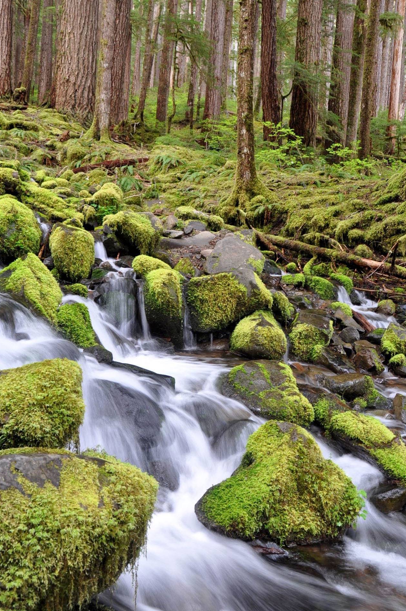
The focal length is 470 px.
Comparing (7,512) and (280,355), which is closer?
(7,512)

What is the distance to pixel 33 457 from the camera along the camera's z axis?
7.81ft

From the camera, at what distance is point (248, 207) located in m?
11.2

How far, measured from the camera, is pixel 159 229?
29.5 feet

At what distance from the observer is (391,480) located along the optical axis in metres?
4.20

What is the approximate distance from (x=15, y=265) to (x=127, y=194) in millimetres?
6305

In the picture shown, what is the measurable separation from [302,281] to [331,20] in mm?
13753

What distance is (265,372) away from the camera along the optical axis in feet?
18.1

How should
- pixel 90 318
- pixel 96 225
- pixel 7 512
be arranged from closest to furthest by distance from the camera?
1. pixel 7 512
2. pixel 90 318
3. pixel 96 225

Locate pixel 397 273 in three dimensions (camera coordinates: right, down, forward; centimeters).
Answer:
(386, -62, 932)

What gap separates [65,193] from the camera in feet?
32.0

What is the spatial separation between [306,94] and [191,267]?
878cm

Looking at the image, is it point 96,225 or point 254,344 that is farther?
point 96,225

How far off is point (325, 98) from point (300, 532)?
1348 cm

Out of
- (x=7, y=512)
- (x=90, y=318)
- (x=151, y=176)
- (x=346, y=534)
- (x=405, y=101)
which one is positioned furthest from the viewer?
(x=405, y=101)

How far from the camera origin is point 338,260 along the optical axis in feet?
32.4

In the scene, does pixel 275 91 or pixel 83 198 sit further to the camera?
pixel 275 91

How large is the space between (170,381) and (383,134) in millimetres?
19799

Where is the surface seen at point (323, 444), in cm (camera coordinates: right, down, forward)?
(124, 144, 477)

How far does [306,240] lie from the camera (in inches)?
417

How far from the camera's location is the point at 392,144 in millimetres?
20586

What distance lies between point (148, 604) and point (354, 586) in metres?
1.49

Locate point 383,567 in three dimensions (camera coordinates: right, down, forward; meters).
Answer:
(1.39, 2.03, 3.55)
